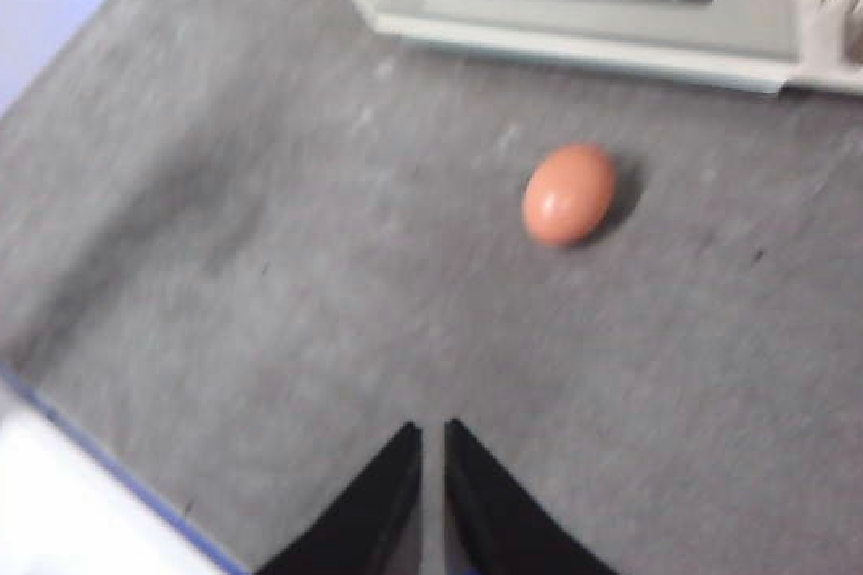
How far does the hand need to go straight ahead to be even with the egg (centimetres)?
24.8 centimeters.
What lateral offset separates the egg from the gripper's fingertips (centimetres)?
Right 7.0 centimeters.
